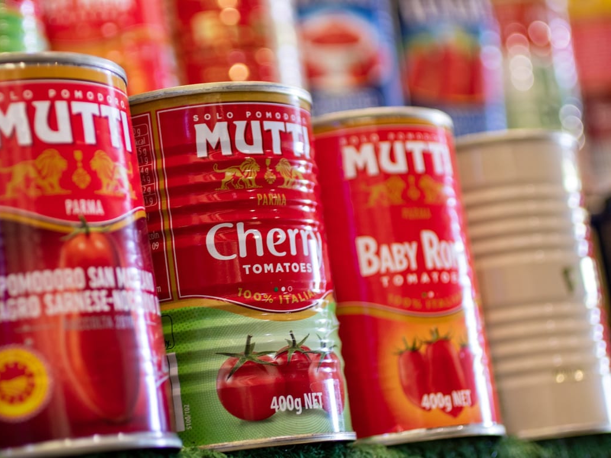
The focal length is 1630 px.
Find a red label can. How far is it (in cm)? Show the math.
Location: (405, 277)
Endpoints: (375, 109), (433, 439)
Apparent size = sqrt((433 - 375)^2 + (439 - 109)^2) = 335 px
Actual size ≈ 11.3 cm
Depth = focal length * actual size / apparent size = 1630 * 11.3 / 335 = 55.0 cm
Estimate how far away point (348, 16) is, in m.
0.724
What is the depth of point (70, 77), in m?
0.460
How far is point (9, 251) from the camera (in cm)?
44.4
